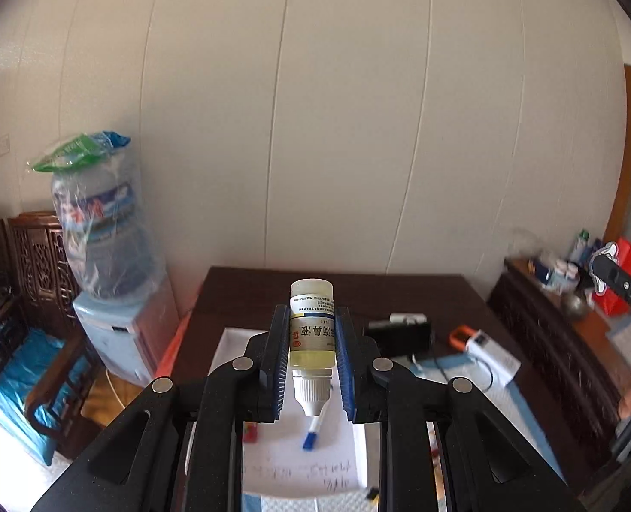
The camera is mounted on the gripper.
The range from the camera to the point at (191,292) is 0.829 meters.
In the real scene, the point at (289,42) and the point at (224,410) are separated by 0.719 meters, point to point.
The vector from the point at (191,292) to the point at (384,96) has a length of 0.846 meters.
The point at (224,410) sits 0.057 meters from the camera.
